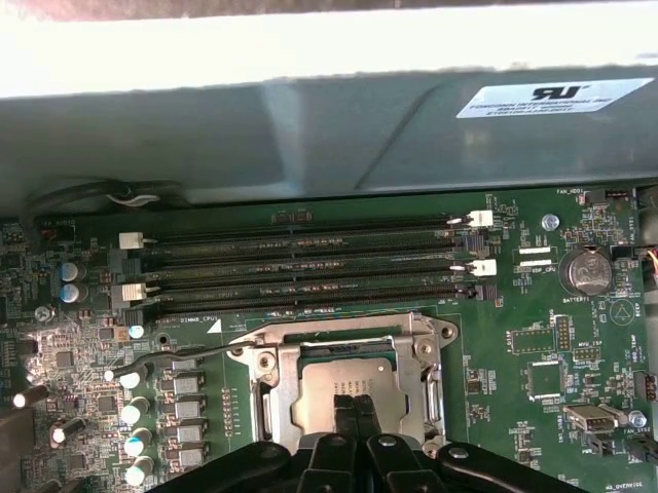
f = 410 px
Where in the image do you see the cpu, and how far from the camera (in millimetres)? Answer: (314, 395), 172 mm
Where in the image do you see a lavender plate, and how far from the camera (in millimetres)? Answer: There isn't a lavender plate in this view.
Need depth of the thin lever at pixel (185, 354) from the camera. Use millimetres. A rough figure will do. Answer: 171 mm
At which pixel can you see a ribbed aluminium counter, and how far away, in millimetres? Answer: I can't answer that: there isn't a ribbed aluminium counter in the photo.
